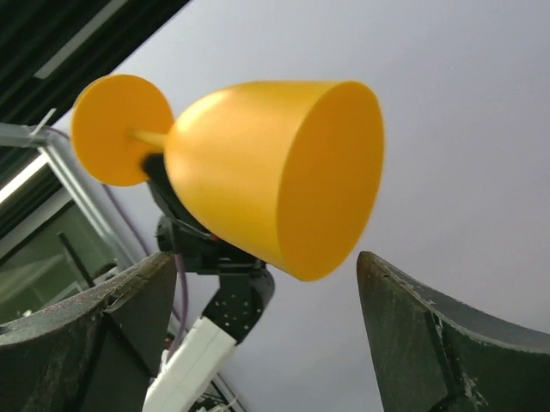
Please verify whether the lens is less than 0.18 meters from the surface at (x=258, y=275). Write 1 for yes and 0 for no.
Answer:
0
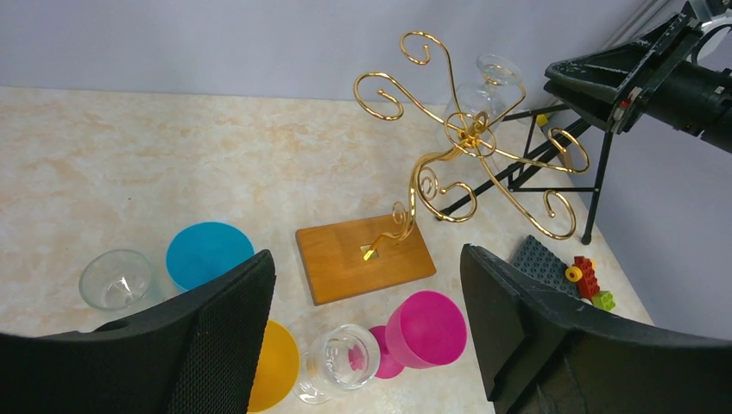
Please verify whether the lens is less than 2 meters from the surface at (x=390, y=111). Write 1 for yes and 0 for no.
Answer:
1
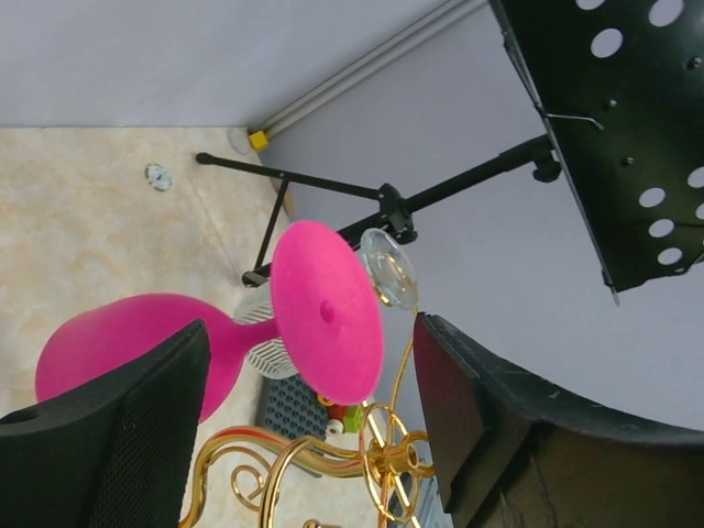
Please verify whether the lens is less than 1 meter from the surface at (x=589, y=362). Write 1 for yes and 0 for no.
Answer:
1
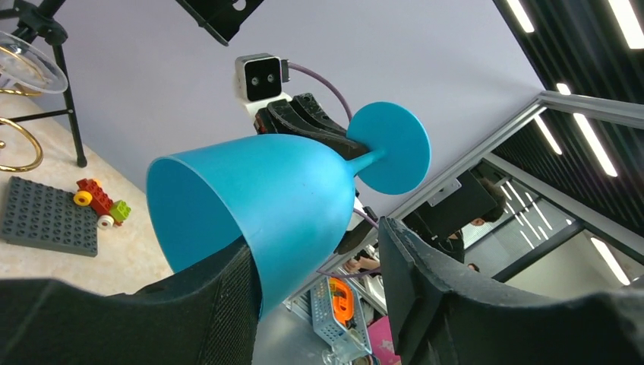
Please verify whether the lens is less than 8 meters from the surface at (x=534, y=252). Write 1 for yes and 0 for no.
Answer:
1
